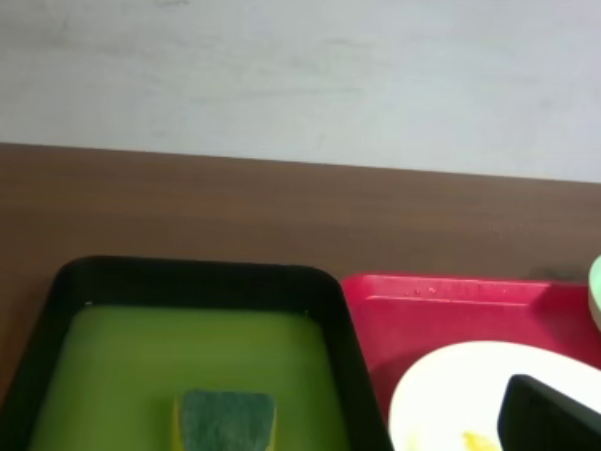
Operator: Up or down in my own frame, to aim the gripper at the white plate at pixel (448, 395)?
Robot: Down.
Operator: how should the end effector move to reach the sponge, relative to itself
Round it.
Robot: Left 0 in, down 5 in and forward 5 in.
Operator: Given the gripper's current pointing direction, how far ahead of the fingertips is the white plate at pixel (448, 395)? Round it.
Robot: 7 in.
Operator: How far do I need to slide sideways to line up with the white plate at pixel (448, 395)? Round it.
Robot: Right 5 in.
